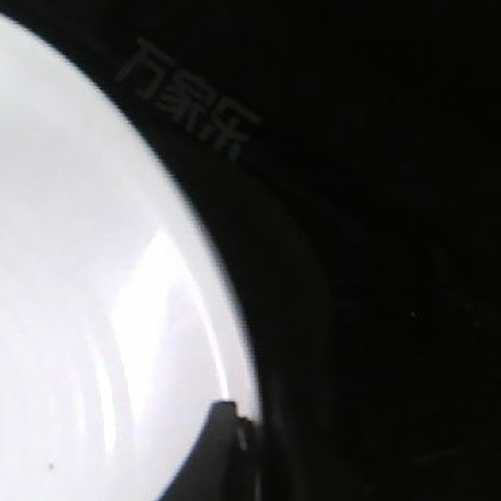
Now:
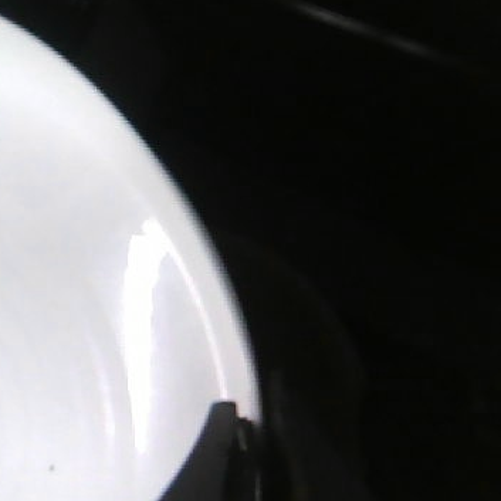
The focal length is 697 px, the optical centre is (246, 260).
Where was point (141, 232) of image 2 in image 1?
moved
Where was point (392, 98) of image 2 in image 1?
out of view
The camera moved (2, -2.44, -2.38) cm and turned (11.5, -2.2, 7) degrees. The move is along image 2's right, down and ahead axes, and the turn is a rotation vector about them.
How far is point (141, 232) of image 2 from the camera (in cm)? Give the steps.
Match in image 1: it moved, so can't triangulate
Estimated depth: about 13.8 cm
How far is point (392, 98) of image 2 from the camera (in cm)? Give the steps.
Match in image 1: out of view, so can't triangulate
Estimated depth: about 22.3 cm
